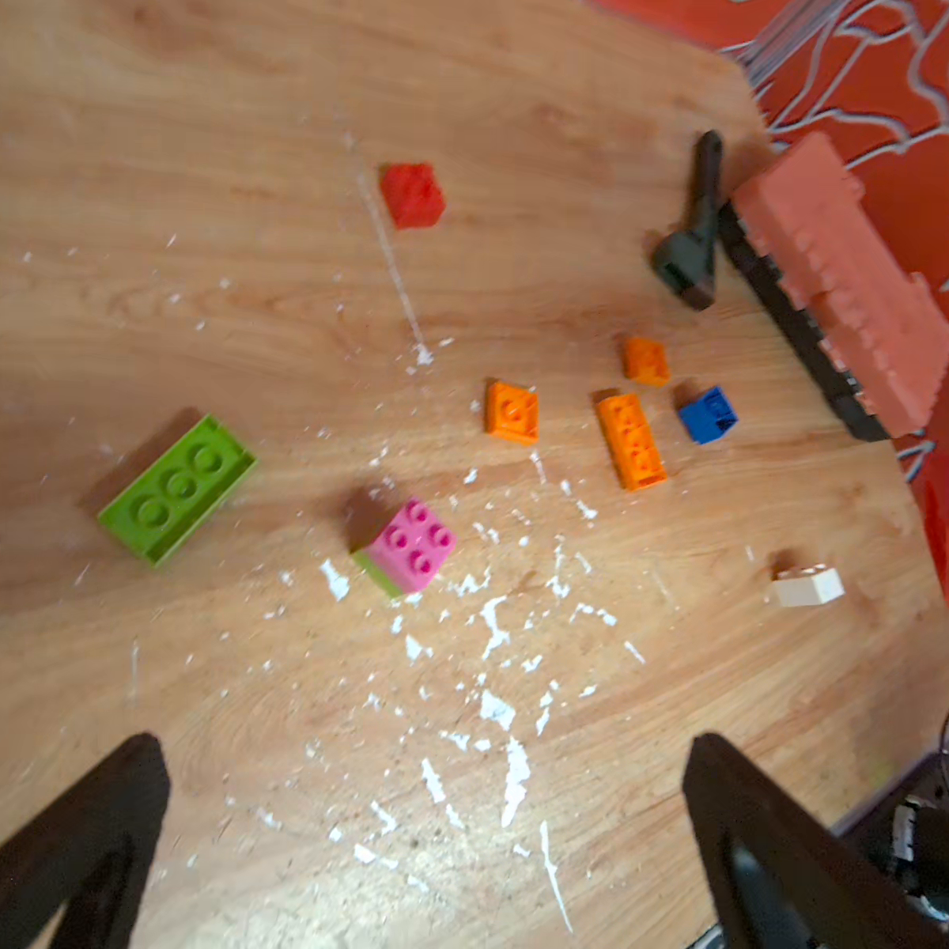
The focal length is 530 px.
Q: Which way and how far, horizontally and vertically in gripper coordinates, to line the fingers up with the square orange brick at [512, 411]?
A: Right 5.8 cm; down 4.0 cm
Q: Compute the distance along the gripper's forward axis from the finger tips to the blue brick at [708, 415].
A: 31.5 cm
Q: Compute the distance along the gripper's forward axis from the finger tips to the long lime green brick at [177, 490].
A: 14.9 cm
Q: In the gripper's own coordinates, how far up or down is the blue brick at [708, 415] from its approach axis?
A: Down 6.8 cm
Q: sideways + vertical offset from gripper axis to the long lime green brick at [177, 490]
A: Left 11.2 cm; down 3.3 cm
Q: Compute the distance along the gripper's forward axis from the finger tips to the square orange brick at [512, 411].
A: 25.4 cm
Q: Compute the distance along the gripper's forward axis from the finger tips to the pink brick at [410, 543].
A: 14.7 cm
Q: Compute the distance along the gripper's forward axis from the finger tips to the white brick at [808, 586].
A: 25.2 cm
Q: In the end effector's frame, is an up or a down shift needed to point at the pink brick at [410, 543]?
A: Down
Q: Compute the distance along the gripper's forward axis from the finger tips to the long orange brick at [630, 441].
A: 28.0 cm
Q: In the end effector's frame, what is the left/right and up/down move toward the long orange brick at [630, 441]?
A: Right 14.8 cm; down 7.2 cm
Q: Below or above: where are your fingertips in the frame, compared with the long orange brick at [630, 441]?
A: Below
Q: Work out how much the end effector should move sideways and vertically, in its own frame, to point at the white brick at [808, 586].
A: Right 28.9 cm; down 17.1 cm
